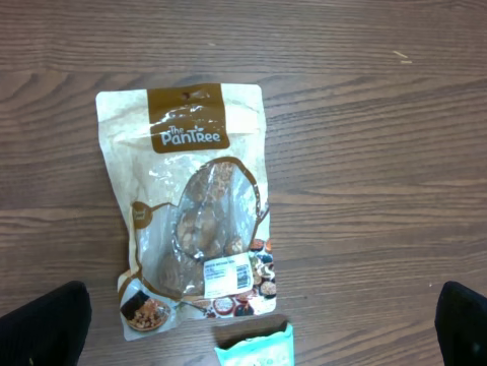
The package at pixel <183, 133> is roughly 0.134 metres across.
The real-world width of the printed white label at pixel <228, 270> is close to 0.046 metres.
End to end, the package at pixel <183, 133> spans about 0.217 metres.
